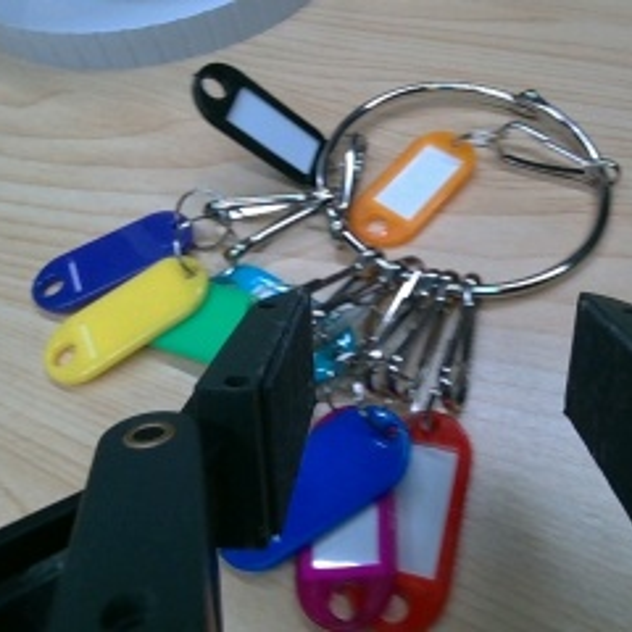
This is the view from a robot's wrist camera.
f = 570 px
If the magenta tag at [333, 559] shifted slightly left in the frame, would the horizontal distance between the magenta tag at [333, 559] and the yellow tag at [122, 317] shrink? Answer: yes
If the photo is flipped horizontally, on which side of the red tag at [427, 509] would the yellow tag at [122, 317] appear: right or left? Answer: right
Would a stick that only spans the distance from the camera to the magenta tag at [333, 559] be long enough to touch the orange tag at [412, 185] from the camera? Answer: no
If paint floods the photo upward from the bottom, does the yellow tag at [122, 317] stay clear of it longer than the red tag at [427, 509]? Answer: yes
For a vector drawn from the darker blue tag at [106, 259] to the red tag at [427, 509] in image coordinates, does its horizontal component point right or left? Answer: right
